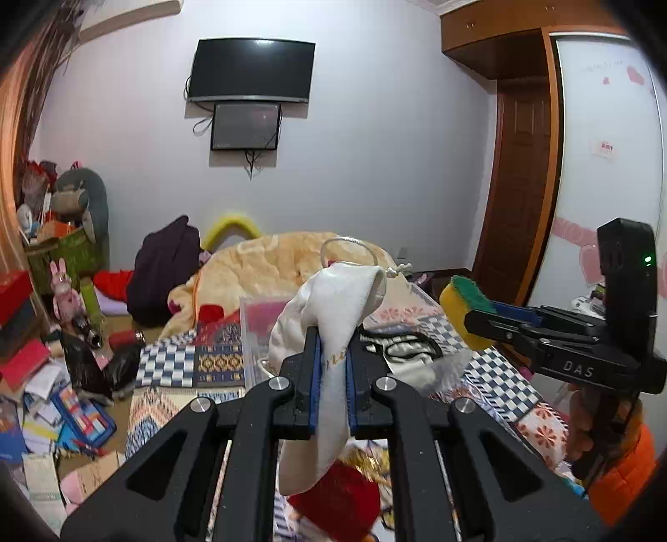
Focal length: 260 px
Input: Give me the range from the camera to the patterned bedspread seen at column 184, row 363.
Output: 11.0 inches.
Input: how much further is the surface at column 300, row 176 than the limp cream-white cloth drawstring pouch seen at column 334, row 329 from the cam
Output: 56.1 inches.
Input: What's the depth of the surface at column 487, row 235 in this frame?
Output: 82.4 inches.
Input: Distance, the surface at column 300, row 176 to the patterned bedspread seen at column 184, row 363?
Output: 56.8 inches.
Input: When you look at this photo, can you tell me which of the two, the surface at column 508, row 112 or the surface at column 299, row 452, is positioned farther away from the camera that took it?
Output: The surface at column 508, row 112.
